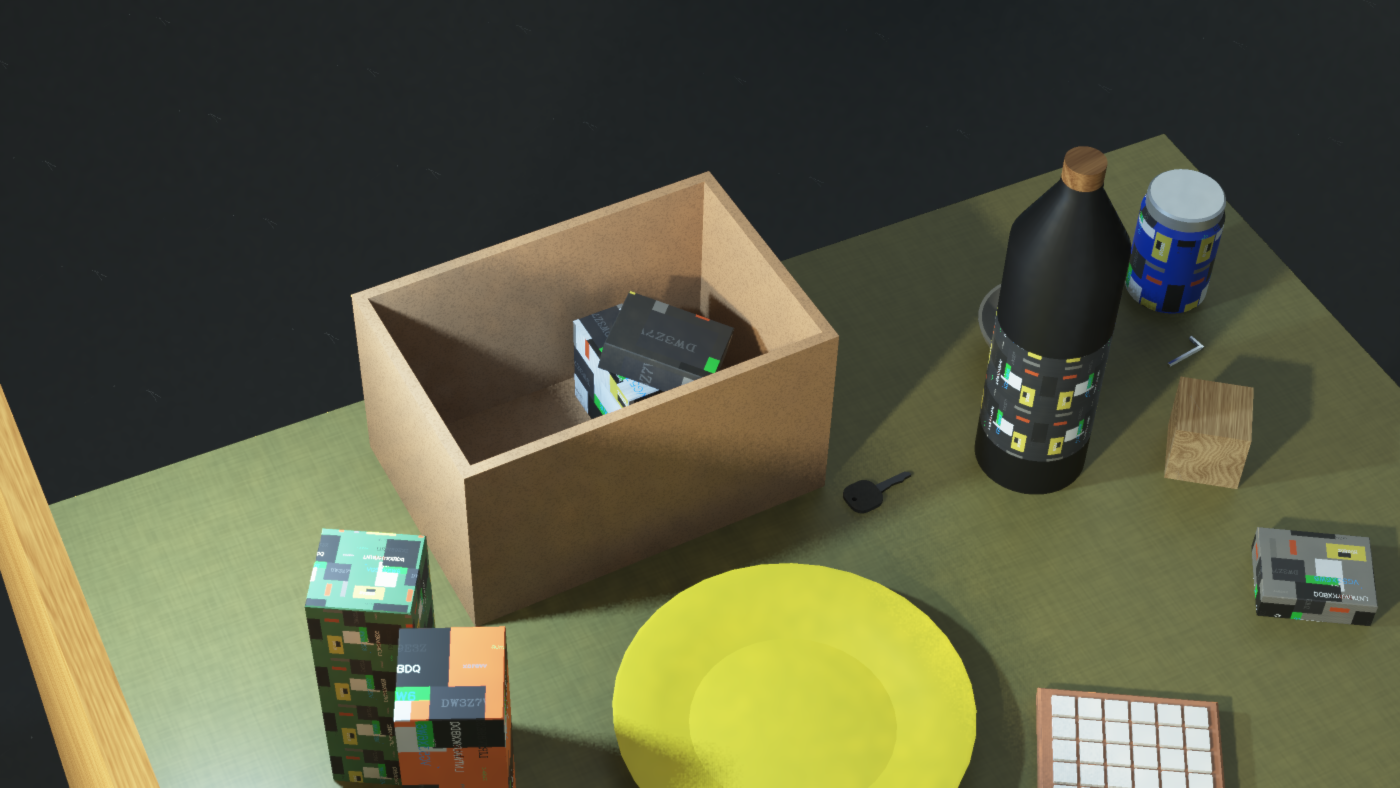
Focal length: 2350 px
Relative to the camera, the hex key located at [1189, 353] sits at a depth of 6.4 ft.
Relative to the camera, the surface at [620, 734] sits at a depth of 5.4 ft.
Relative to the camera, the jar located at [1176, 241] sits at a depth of 6.3 ft.
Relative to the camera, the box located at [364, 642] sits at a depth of 5.0 ft.
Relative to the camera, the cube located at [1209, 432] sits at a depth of 6.0 ft.
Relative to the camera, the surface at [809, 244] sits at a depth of 9.9 ft.
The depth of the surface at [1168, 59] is 10.7 ft.
